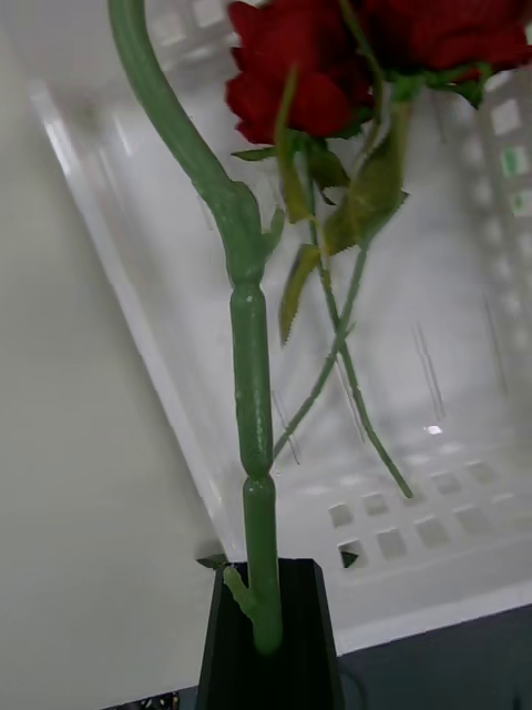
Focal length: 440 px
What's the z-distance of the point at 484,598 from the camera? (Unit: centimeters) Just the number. 21.9
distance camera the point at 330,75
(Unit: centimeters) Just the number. 20.7
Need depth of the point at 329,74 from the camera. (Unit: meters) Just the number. 0.207
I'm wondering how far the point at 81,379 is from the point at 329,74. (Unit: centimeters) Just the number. 25.3
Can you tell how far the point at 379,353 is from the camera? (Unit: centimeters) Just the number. 30.2
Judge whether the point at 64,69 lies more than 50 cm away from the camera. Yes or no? No.
